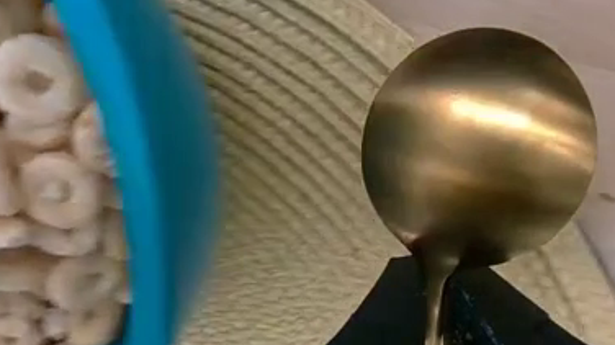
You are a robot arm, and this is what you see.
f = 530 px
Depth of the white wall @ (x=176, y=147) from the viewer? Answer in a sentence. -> I can't spot any white wall.
Point to the gold spoon. -> (x=481, y=147)
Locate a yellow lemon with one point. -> This image doesn't seem to have a yellow lemon in it.
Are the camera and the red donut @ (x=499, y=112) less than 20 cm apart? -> I'd need a view that shows the red donut, and this one doesn't.
Point to the bowl, then give the depth in cm. -> (x=49, y=174), 11 cm
